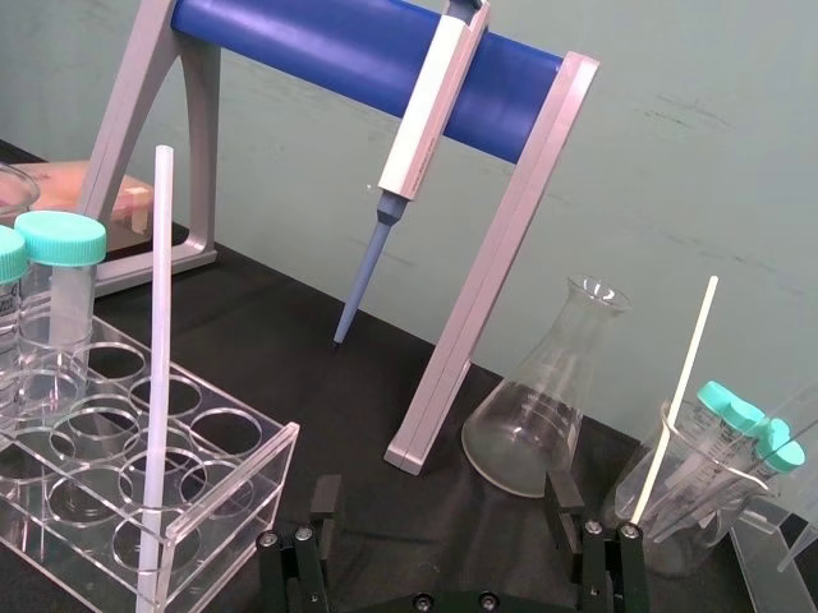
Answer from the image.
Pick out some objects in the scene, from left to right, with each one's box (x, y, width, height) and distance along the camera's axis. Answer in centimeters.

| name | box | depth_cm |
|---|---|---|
| clear plastic container | [15, 211, 91, 156] | 21.6 |
| blue pipette stand | [78, 0, 519, 474] | 30.4 |
| white plastic stick | [135, 146, 39, 467] | 20.8 |
| glass beaker | [461, 276, 169, 222] | 33.5 |
| white plastic stick | [631, 276, 87, 249] | 32.2 |

